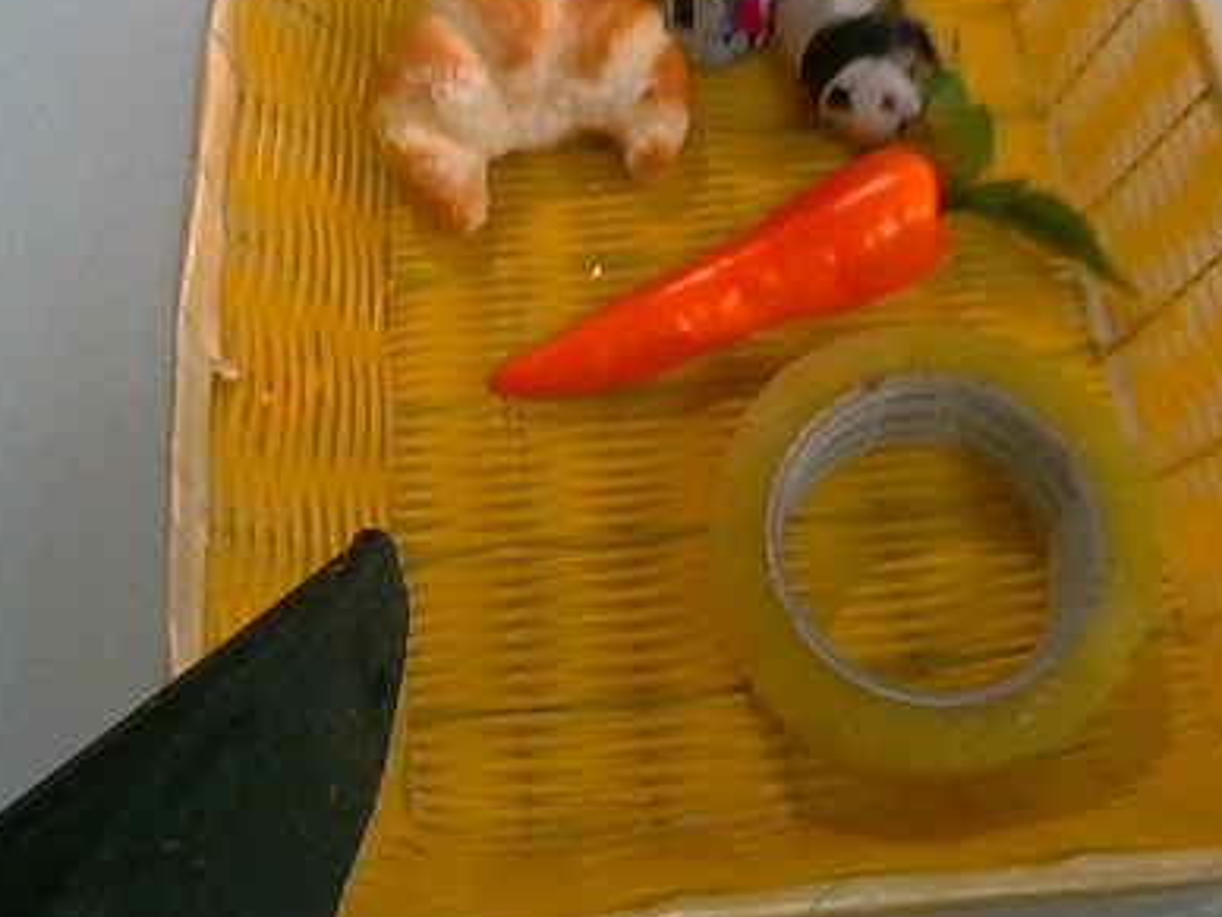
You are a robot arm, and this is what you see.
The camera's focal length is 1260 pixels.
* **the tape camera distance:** 13 in
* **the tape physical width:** 4 in
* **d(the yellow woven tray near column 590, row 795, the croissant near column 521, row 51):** 8 in
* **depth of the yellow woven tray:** 12 in
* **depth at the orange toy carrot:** 14 in
